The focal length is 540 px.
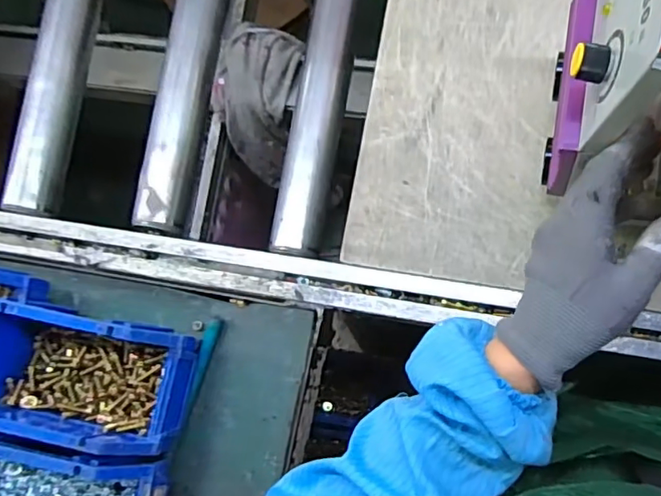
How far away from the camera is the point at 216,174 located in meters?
0.914

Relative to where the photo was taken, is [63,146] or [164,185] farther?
[63,146]

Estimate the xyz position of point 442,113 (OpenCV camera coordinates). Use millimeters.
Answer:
(107, -123, 510)

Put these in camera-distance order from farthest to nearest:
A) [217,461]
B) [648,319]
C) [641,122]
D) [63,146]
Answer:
[63,146], [217,461], [648,319], [641,122]

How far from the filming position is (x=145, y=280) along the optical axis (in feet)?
1.852

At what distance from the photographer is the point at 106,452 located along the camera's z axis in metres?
0.450

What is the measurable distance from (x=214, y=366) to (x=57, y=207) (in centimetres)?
29.5

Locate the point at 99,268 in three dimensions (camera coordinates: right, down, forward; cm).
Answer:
(-21.7, 2.5, 58.6)

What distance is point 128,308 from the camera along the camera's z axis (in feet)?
1.810

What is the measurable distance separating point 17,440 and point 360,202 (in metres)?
0.338

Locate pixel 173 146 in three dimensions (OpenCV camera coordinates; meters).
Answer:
(-0.154, -0.100, 0.624)

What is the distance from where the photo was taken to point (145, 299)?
21.66 inches

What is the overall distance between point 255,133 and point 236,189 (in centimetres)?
34.3

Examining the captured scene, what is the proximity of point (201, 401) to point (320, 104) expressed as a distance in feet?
1.003

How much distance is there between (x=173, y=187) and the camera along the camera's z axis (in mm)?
618

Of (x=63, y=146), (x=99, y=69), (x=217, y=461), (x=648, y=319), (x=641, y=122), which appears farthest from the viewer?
(x=99, y=69)

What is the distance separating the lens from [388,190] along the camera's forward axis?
1.679 feet

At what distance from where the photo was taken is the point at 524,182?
47.2 centimetres

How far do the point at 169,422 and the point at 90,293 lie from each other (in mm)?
161

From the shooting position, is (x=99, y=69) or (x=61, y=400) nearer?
(x=61, y=400)

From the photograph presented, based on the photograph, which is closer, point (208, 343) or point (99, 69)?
point (208, 343)

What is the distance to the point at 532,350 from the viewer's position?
291 millimetres

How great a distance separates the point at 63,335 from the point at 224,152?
0.459 metres
